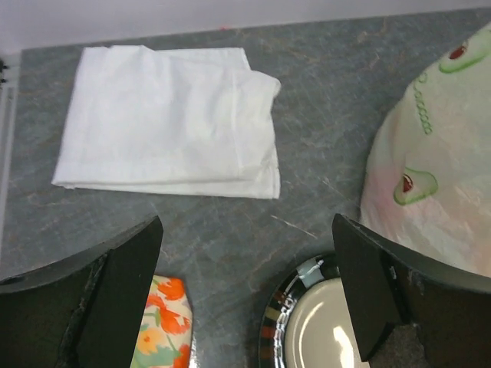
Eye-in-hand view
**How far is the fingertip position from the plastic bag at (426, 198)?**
Roughly 0.272 m.

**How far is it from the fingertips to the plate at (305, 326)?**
0.257 m.

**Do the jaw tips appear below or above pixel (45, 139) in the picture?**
Below.

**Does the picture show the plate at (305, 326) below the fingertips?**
Yes.

